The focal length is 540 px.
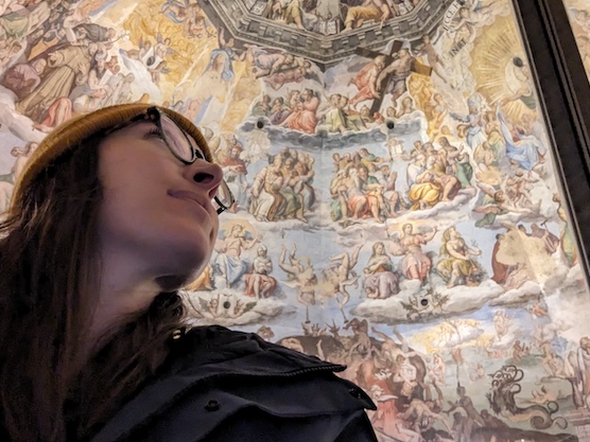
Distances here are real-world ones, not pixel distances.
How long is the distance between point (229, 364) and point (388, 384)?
20.3ft

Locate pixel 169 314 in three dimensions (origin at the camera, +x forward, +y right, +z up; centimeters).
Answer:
(157, -36, -27)

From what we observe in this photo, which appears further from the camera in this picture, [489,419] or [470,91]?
[470,91]

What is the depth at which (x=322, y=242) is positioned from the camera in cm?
824

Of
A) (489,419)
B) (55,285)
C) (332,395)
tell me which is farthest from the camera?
(489,419)

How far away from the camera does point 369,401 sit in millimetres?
1256

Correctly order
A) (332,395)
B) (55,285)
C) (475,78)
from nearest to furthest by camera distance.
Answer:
(332,395) < (55,285) < (475,78)

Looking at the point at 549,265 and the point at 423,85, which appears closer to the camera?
the point at 549,265

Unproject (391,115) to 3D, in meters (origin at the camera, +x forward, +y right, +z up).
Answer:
(8.42, 1.53, 1.69)

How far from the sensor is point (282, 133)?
863 centimetres

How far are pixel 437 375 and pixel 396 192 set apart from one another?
2822mm

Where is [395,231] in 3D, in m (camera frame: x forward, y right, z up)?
(8.00, 1.51, -0.15)

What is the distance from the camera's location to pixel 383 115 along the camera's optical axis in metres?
8.47

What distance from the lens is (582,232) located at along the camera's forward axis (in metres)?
2.60

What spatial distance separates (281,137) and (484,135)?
312 centimetres

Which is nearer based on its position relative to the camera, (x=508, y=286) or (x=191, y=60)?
(x=508, y=286)

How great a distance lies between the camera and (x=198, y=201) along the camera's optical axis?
1.57 m

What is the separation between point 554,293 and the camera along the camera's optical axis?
20.0 ft

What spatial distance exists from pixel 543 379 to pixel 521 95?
345cm

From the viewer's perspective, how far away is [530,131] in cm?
653

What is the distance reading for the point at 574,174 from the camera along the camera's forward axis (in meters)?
2.72

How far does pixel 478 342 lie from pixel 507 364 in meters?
0.47

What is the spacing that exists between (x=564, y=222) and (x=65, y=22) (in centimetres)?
645
